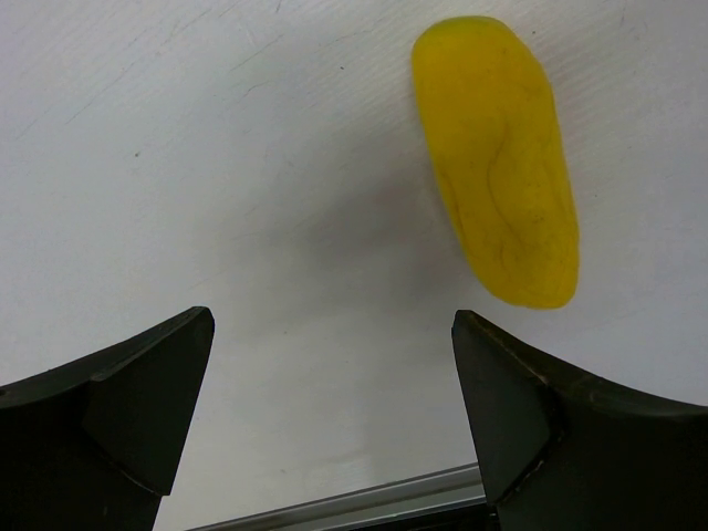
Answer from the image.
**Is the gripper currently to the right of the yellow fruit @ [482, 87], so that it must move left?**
no

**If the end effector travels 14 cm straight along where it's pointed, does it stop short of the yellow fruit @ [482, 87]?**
no

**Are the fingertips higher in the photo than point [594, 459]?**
yes

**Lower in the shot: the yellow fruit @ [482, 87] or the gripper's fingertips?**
the gripper's fingertips

